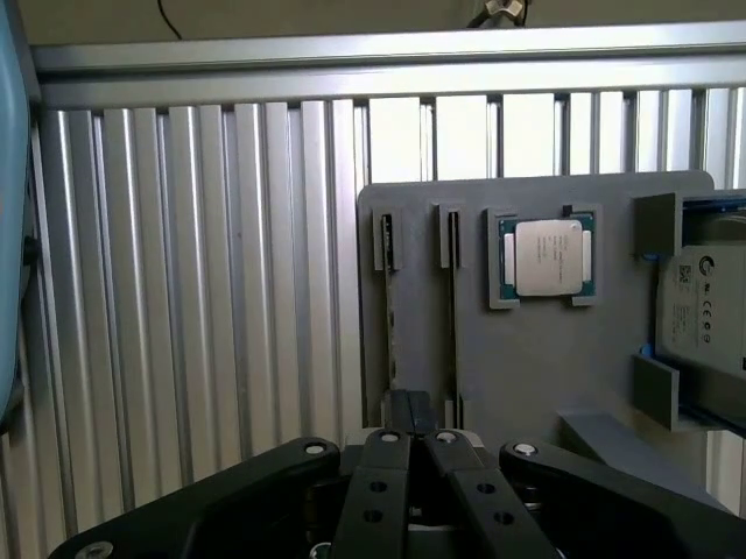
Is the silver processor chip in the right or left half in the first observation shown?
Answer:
right
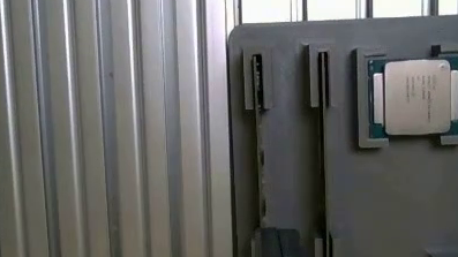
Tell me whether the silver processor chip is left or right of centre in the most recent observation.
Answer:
right
